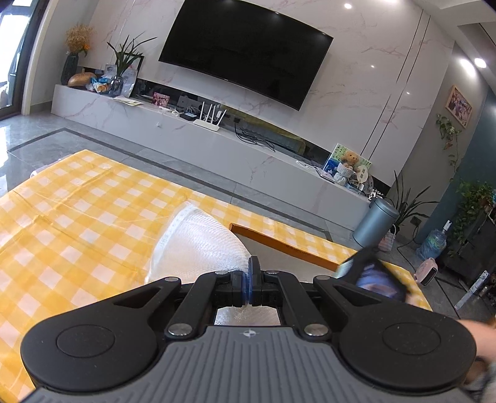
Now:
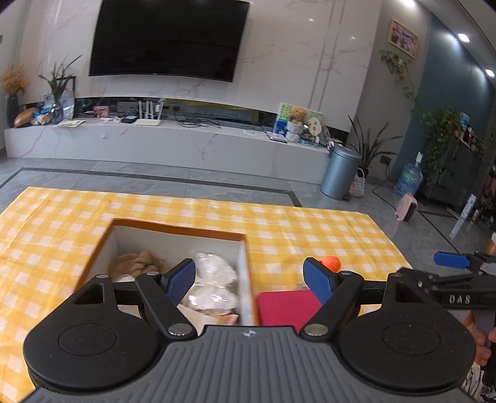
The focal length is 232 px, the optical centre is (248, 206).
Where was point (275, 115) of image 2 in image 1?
[329, 153]
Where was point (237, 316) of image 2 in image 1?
hidden
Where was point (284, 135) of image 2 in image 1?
[332, 175]
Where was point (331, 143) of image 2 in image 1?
[372, 194]
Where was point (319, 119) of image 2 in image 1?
[367, 168]
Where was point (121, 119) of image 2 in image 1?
[180, 114]
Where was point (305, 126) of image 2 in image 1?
[354, 172]
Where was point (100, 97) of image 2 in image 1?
[163, 85]
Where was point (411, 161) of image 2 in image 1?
[438, 227]
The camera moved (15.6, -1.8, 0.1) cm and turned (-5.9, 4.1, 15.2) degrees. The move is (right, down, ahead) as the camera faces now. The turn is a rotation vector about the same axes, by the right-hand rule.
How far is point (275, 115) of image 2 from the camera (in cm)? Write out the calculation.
Match in image 1: (329, 153)
Lens distortion: too large to triangulate
Depth ≈ 176.8 cm
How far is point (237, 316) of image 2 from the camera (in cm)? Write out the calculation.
Match in image 1: hidden, so can't triangulate
Depth ≈ 28.3 cm
